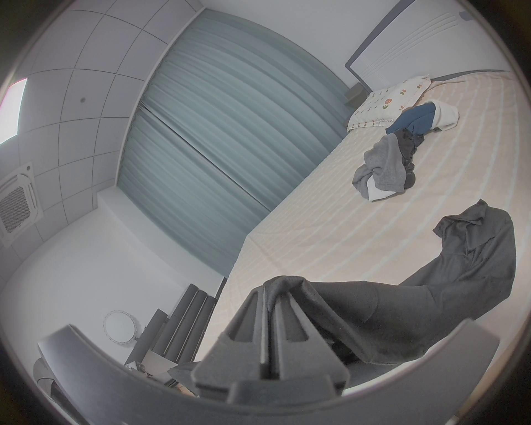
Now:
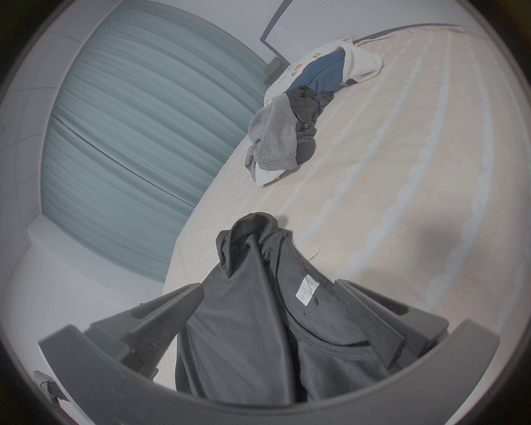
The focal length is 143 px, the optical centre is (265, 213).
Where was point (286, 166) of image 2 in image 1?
[398, 190]
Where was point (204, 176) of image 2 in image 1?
[283, 184]
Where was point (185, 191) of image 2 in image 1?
[262, 195]
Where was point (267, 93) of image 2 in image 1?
[354, 117]
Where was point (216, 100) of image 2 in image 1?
[303, 117]
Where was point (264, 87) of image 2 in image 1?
[345, 109]
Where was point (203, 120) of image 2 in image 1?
[290, 134]
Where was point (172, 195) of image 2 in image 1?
[250, 195]
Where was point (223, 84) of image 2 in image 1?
[309, 103]
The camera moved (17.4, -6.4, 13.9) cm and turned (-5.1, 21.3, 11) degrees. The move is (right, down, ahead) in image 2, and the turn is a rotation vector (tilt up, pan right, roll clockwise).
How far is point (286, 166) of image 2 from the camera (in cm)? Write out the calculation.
Same point in image 1: (398, 190)
Lens distortion: too large to triangulate
Depth by eye ≈ 26.8 cm
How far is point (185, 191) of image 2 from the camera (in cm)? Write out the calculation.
Same point in image 1: (262, 195)
Lens distortion: too large to triangulate
Depth by eye ≈ 143.8 cm
